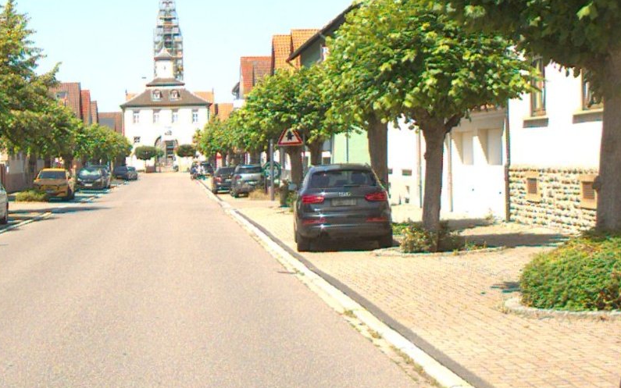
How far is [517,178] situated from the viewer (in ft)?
96.6

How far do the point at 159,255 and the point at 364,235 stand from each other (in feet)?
13.3

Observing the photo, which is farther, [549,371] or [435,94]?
[435,94]

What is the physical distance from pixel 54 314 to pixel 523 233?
46.9 feet

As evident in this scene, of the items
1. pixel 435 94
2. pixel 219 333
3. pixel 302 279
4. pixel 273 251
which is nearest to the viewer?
pixel 219 333

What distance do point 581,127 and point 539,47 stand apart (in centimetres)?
1110

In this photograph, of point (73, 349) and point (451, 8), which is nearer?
point (73, 349)

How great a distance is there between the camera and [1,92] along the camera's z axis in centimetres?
4440

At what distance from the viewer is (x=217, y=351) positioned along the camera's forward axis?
1067 centimetres

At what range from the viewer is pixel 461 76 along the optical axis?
69.2 feet

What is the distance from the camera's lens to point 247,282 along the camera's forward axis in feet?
57.3

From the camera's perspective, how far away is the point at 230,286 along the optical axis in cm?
1671

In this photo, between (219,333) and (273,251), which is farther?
(273,251)

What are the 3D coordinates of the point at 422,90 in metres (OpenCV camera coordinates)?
(1.83, -1.64, 21.30)

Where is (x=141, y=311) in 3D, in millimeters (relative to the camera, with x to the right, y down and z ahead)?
(-1823, 1214, 13571)

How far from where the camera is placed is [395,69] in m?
21.3

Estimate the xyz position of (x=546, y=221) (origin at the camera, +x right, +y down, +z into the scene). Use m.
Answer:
(4.92, 0.54, 27.30)

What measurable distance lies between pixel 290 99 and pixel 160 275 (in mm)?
22099

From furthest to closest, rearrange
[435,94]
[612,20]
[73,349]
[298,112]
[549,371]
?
[298,112] → [435,94] → [612,20] → [73,349] → [549,371]

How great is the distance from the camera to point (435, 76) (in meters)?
21.0

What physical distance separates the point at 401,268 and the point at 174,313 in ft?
21.2

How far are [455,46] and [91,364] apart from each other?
42.1 ft

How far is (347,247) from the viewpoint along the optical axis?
24242 millimetres
